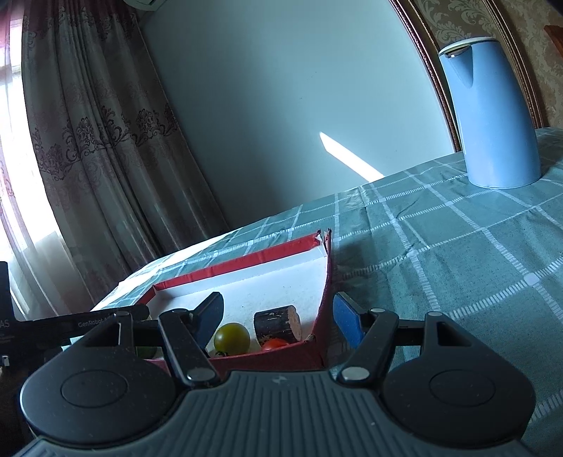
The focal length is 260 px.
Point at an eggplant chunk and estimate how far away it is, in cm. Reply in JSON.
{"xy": [278, 325], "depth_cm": 20.1}
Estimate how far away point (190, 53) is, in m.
1.078
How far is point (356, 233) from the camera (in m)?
0.360
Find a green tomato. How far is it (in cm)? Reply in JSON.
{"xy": [232, 338], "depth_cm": 21.4}
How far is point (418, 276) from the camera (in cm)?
21.7
